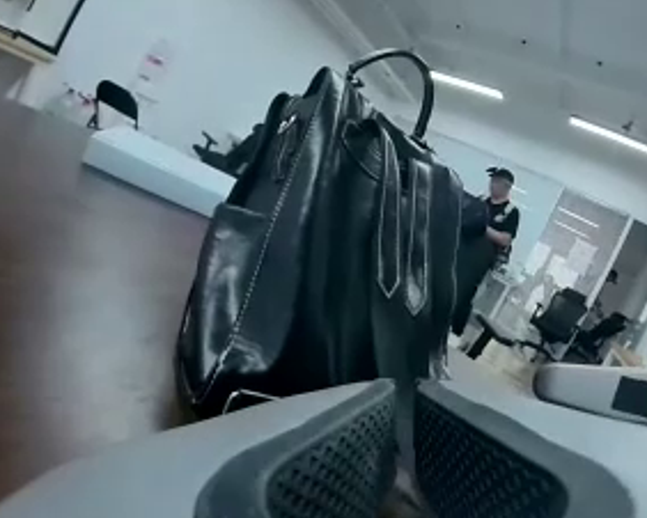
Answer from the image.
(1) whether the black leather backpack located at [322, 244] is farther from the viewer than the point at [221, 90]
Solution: No
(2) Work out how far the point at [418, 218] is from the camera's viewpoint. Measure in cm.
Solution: 34.4 centimeters
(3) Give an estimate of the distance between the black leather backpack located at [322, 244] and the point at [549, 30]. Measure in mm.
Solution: 4906 millimeters
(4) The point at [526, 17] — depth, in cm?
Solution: 318.9 centimeters
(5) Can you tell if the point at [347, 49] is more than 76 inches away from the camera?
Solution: Yes
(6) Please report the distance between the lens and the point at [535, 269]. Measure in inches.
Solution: 185.9 inches
